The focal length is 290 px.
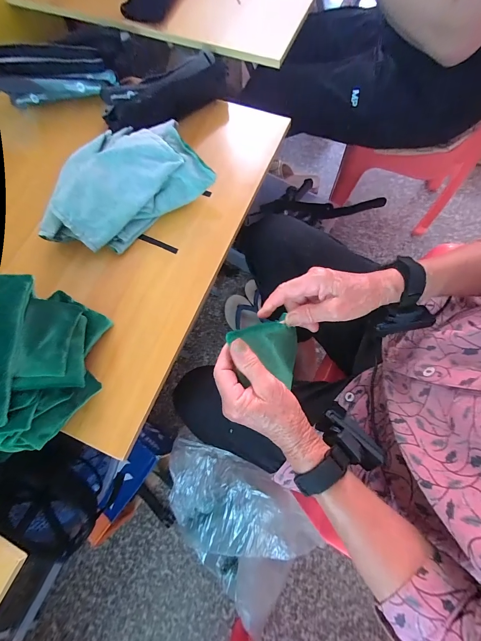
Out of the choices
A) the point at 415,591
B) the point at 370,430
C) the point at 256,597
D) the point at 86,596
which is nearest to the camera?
the point at 415,591

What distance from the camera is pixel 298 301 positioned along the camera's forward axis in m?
0.364

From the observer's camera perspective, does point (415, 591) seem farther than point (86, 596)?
No

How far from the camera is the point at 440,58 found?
0.476 m

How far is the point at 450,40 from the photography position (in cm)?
44.9

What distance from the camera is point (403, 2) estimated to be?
17.23 inches

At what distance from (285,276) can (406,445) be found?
1.146ft

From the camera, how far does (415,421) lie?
315 mm

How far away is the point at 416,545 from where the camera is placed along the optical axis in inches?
10.71

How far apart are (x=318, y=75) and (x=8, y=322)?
774 millimetres

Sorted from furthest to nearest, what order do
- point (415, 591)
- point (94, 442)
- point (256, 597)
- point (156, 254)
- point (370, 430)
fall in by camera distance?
1. point (256, 597)
2. point (156, 254)
3. point (370, 430)
4. point (94, 442)
5. point (415, 591)

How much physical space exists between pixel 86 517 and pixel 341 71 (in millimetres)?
1013

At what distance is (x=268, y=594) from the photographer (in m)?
0.499

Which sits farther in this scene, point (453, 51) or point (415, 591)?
point (453, 51)

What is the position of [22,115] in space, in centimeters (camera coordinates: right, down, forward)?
(-41.2, -38.8, 54.2)

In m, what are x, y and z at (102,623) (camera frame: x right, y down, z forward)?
(-0.330, 0.724, 0.686)

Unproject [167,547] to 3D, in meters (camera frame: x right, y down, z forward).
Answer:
(-0.186, 0.580, 0.734)

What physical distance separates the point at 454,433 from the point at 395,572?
134 mm

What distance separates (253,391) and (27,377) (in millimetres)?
243

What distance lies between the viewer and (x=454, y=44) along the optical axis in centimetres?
45.4

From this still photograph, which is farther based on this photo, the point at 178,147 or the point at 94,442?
the point at 178,147

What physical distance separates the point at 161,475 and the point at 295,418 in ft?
2.136

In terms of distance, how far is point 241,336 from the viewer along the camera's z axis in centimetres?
32.8
